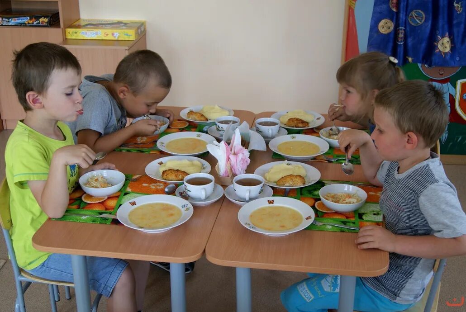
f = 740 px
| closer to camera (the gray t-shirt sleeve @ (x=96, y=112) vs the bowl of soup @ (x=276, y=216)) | The bowl of soup |
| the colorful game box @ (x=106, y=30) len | 0.4 m |
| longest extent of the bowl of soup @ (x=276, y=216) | 0.2 m |
